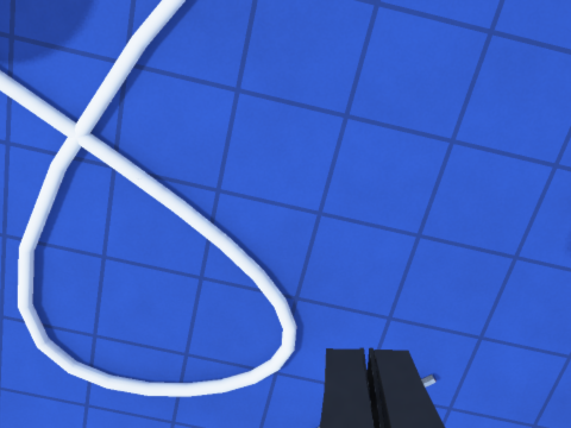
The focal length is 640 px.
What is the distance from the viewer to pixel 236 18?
0.545 ft

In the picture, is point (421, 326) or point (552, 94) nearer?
point (552, 94)

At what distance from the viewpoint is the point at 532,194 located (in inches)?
7.19

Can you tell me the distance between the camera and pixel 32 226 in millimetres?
190

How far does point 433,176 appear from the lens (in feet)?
0.60

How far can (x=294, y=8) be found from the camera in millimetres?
164

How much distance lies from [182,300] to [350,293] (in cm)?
5.4

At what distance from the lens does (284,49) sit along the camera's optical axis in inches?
6.64

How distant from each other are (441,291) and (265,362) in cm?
6.3

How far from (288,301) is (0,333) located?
97 mm

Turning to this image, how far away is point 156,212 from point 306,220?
0.04 m

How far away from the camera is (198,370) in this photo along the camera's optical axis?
0.22 metres

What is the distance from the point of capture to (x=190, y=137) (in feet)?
0.59

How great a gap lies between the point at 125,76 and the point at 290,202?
0.06 metres

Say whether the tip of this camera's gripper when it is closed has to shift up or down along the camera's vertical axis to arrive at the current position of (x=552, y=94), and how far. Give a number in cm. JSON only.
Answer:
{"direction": "up", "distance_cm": 5.5}

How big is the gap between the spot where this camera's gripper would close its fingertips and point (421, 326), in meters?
0.11

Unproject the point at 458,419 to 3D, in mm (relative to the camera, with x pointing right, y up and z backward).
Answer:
(60, -71, -219)

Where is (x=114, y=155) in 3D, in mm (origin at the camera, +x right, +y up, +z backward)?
(-48, 17, -180)

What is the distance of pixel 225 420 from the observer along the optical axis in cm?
22.5

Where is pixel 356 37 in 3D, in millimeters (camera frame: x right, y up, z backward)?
(19, 46, -166)

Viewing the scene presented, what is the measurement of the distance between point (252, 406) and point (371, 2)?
0.14m

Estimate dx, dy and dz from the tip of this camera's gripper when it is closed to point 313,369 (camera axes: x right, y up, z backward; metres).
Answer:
(-0.003, -0.029, -0.116)
